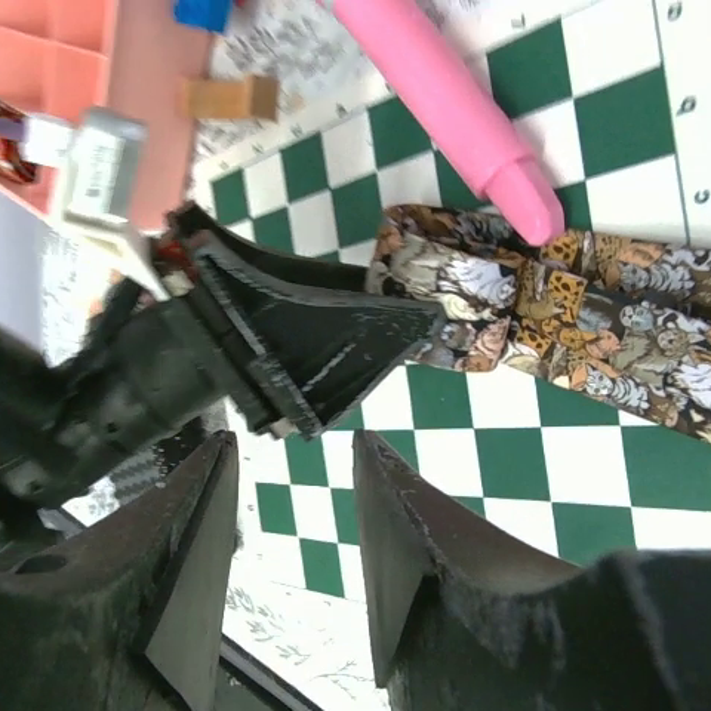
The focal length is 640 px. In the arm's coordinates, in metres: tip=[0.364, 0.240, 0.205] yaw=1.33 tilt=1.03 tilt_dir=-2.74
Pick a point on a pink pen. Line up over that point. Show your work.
Pink pen: pixel (468, 126)
Spot straight below the gripper: (601, 365)
Gap right in the image ~ -0.055 m
Gap up in the image ~ 0.107 m
Image right, in the arm's axes = (cos(yaw), sin(yaw)) = (cos(1.33), sin(1.33)) = (0.238, 0.971)
Image up, in the arm's axes = (-sin(yaw), cos(yaw)) = (-0.971, 0.238)
Move = gap right * image right + gap up * image up = -0.055 * (0.238, 0.971) + 0.107 * (-0.971, 0.238) = (-0.117, -0.028) m
New position = tip + move = (0.364, 0.240) + (-0.117, -0.028) = (0.247, 0.212) m
Distance to move = sqrt((-0.117)**2 + (-0.028)**2) = 0.120 m
Lined up before moving (within 0.02 m)? 0.120 >= 0.02, so no
